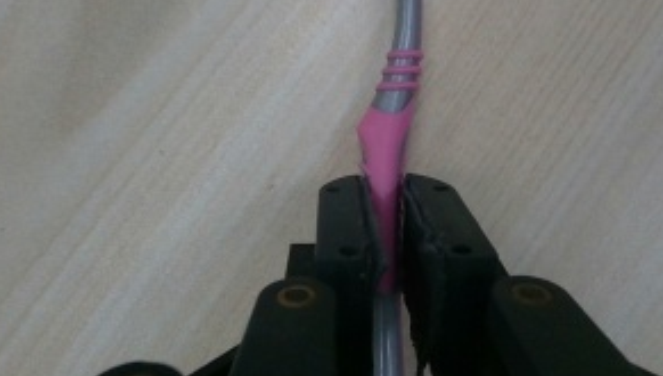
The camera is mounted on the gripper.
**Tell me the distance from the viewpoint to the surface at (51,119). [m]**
0.117

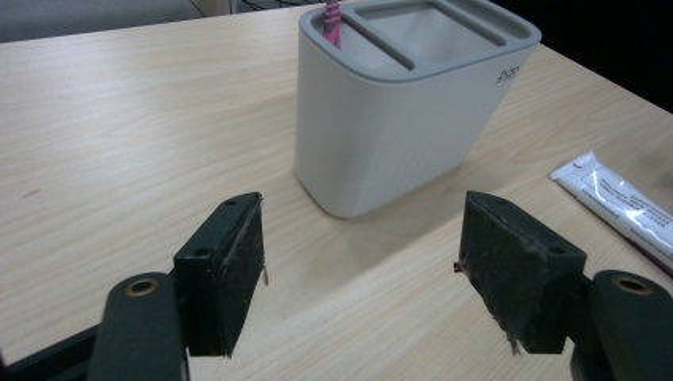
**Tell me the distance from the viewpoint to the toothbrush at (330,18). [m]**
0.189

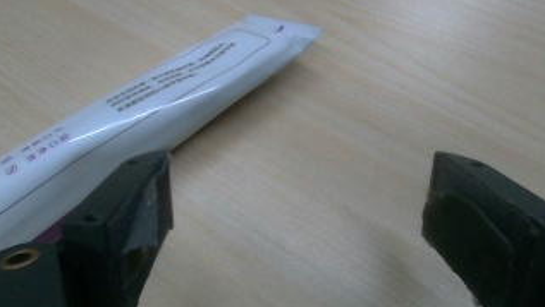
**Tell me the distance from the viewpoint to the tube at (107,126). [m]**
0.117

